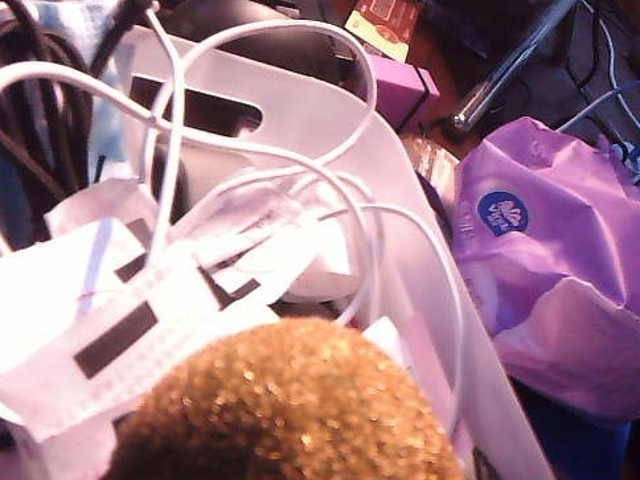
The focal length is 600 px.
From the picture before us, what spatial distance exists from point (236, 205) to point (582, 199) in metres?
0.17

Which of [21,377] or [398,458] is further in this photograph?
[21,377]

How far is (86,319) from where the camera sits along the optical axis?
0.15 meters

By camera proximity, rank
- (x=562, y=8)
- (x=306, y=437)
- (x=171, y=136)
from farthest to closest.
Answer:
(x=562, y=8)
(x=171, y=136)
(x=306, y=437)

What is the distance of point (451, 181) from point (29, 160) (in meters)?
0.27

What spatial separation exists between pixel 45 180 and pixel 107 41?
5.3 cm

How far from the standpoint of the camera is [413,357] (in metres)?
0.21

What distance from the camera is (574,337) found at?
24.7cm

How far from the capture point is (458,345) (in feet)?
0.65

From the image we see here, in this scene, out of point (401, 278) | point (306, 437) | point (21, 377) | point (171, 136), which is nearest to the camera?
point (306, 437)

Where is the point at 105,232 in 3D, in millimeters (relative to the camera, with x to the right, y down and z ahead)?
(-56, -2, 161)

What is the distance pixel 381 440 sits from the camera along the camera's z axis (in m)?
0.08

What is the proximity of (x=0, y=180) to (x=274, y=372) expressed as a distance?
0.11 metres

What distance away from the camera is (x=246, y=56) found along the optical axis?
32.7 centimetres

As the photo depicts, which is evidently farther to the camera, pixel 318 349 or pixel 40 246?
pixel 40 246

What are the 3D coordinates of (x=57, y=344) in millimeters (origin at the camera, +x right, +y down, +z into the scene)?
(-58, 23, 140)

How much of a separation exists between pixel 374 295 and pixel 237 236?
55 millimetres

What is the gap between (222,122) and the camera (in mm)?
230

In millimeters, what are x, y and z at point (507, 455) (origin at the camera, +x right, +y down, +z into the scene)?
(57, 66, 183)

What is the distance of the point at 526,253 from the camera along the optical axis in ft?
0.88

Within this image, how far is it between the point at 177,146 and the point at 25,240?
4.9 centimetres

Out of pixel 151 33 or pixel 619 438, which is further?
pixel 619 438

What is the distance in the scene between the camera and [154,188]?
7.52 inches
